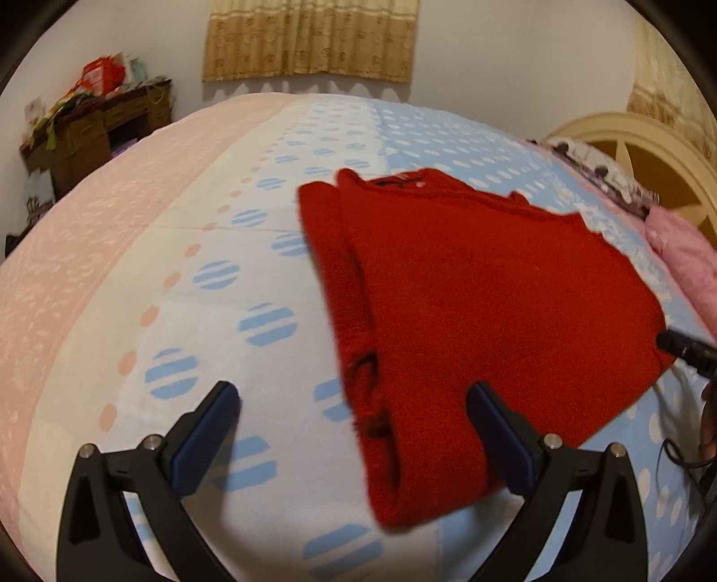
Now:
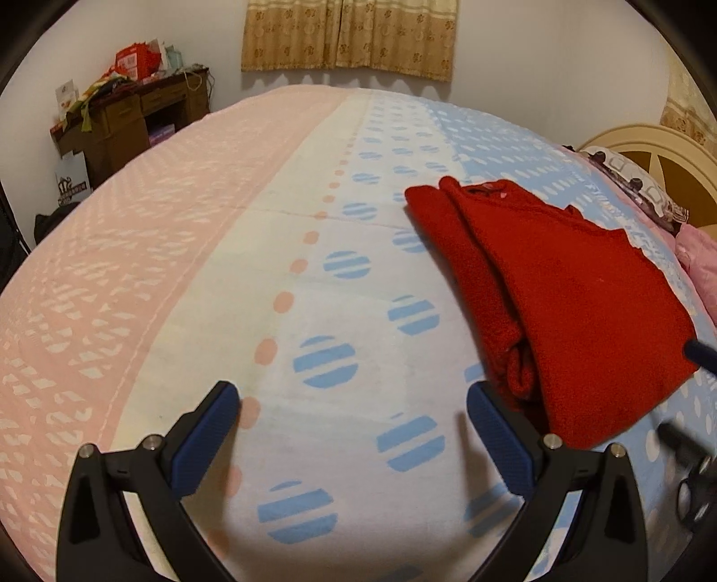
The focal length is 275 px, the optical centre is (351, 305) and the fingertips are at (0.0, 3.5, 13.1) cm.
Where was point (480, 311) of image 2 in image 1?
[337, 317]
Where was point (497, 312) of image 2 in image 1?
[353, 318]
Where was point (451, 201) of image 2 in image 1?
[337, 195]
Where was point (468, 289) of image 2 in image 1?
[331, 292]
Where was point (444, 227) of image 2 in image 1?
[324, 224]
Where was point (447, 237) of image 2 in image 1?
[324, 235]
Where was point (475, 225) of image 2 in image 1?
[349, 218]
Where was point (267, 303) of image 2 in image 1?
[137, 317]
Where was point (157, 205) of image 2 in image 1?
[81, 228]
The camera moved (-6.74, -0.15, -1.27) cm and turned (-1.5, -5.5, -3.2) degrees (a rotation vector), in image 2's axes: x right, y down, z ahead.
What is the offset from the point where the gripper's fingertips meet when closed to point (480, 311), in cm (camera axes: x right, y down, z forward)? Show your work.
Match in image 1: (337, 317)
Lens distortion: too large to triangulate
Estimated depth ≈ 14.6 cm
Right of the camera ≈ 7.5 cm
Down from the camera ≈ 0.3 cm
From the fingertips = (right, down, depth) - fingertips = (7.5, 0.3, 14.6) - (0.0, 3.5, 13.1) = (7.5, -3.2, 1.5) cm
Would closing now pinch that exact spot? no
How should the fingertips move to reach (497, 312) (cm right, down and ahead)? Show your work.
Match in image 1: (353, 318)
Lens distortion: too large to triangulate
Estimated depth ≈ 13.8 cm
Right of the camera ≈ 8.2 cm
Down from the camera ≈ 0.4 cm
From the fingertips = (right, down, depth) - fingertips = (8.2, 0.4, 13.8) - (0.0, 3.5, 13.1) = (8.2, -3.1, 0.7) cm
Would closing now pinch that exact spot? no
